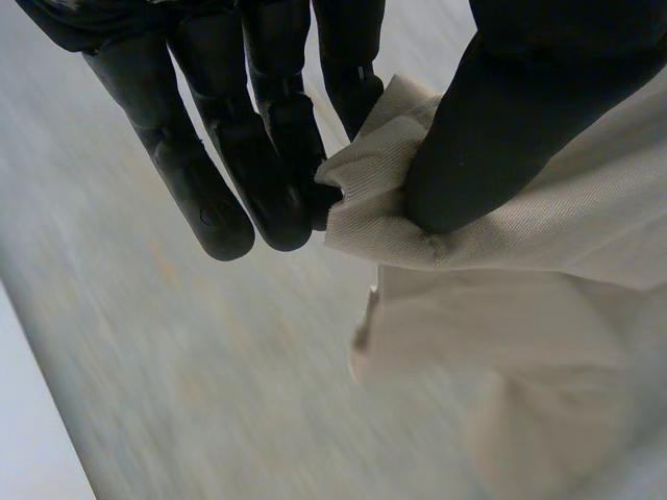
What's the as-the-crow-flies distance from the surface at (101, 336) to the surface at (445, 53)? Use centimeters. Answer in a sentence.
A straight line from the surface at (101, 336) to the surface at (445, 53) would be 72.3 centimeters long.
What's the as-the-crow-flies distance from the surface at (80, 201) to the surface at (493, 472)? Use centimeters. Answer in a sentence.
A straight line from the surface at (80, 201) to the surface at (493, 472) would be 73.7 centimeters long.
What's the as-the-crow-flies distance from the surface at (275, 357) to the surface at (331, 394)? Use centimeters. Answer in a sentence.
A straight line from the surface at (275, 357) to the surface at (331, 394) would be 9.5 centimeters long.
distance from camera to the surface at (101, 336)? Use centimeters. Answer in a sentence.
The surface at (101, 336) appears at a camera distance of 60.4 centimeters.
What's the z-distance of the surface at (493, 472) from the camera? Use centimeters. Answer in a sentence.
In this image, the depth of the surface at (493, 472) is roughly 54.4 centimeters.
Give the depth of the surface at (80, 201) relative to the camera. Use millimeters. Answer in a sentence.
The depth of the surface at (80, 201) is 655 millimeters.
